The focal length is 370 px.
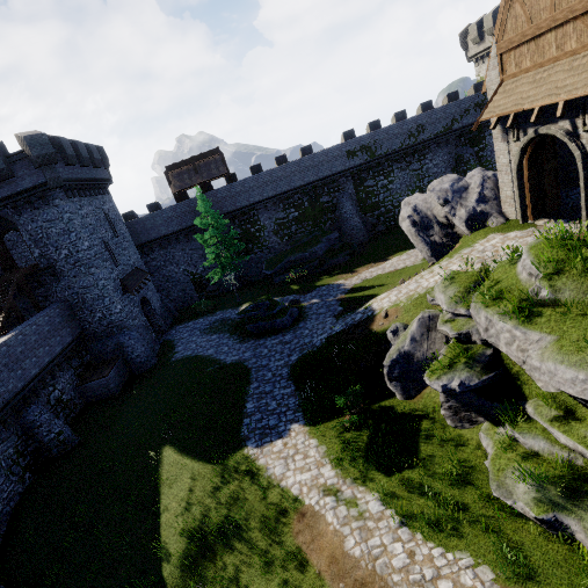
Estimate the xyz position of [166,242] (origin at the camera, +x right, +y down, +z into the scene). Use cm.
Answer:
(-1384, -545, 3916)

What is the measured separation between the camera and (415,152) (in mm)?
40130

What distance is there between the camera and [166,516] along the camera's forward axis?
13883 mm

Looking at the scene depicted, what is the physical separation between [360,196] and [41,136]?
29.2m

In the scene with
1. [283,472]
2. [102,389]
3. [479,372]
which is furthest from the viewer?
[102,389]

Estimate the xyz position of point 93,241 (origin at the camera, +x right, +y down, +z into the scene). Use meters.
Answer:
(-14.63, -3.77, 26.06)

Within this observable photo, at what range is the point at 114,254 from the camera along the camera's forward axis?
28.6m

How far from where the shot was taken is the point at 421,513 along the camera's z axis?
10.5m

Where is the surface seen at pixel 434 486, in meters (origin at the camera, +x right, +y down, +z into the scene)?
(4.10, 5.71, 11.15)

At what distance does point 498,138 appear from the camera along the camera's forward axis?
17.8 m

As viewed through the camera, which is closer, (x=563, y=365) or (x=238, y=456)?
(x=563, y=365)

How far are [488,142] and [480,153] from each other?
4.32 feet

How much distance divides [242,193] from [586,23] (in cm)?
2967

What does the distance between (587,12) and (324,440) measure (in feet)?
54.0

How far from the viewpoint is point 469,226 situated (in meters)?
19.7

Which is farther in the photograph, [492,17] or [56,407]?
[492,17]

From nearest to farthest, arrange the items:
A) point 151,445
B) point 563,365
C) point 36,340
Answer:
point 563,365
point 151,445
point 36,340

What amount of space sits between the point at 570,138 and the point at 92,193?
2964 cm

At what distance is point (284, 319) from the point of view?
24.9 m

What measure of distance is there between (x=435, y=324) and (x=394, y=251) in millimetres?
20439

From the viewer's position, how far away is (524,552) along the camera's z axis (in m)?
8.93

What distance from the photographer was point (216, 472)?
14373mm

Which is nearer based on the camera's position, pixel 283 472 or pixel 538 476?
pixel 538 476
